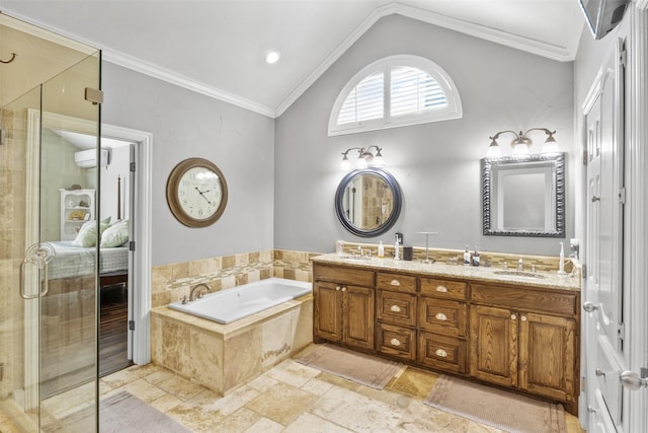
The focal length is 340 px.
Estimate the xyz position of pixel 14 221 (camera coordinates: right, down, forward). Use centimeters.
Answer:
(-196, 3, 213)

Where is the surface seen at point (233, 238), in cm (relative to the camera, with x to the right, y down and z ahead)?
(-106, 26, 394)

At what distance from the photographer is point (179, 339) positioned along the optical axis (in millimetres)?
2904

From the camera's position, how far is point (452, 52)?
10.9ft

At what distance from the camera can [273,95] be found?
4.21 m

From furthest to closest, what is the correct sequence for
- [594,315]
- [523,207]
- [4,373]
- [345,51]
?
[345,51] → [523,207] → [4,373] → [594,315]

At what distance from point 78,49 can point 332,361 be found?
310cm

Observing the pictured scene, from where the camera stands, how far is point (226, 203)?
3.84 meters

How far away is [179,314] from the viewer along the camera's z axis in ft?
9.87

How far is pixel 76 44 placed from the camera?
2.23m

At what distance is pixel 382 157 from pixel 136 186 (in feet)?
8.09

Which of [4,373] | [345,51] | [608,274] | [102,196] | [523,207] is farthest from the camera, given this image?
[102,196]

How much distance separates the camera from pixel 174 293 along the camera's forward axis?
131 inches

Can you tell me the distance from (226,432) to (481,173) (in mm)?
2944

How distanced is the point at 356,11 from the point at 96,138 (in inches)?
115

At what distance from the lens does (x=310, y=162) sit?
4.22m

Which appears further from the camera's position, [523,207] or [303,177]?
[303,177]

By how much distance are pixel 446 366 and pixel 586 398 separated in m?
0.93

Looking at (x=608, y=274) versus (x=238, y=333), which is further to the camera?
(x=238, y=333)

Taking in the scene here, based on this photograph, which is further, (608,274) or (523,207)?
(523,207)

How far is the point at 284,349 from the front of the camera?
3.18m

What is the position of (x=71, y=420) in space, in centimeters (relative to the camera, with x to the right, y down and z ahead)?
(-148, 119, 197)

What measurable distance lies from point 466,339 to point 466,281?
1.52ft
